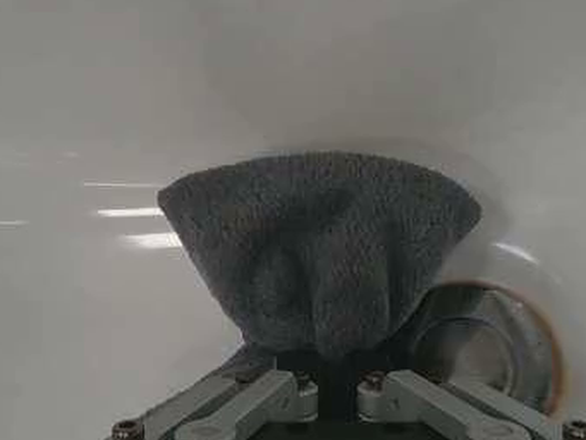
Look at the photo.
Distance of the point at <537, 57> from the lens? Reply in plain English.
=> Measured from the camera, the point at <537, 57> is 19.2 centimetres away.
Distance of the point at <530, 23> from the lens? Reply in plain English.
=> Measured from the camera, the point at <530, 23> is 18.5 centimetres away.
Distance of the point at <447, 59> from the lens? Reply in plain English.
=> Measured from the camera, the point at <447, 59> is 19.6 centimetres away.
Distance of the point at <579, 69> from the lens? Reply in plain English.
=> Measured from the camera, the point at <579, 69> is 19.2 centimetres away.
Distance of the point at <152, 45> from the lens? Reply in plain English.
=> Measured from the camera, the point at <152, 45> is 20.6 centimetres away.
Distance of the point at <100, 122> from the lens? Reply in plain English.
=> Measured from the camera, the point at <100, 122> is 23.0 centimetres away.
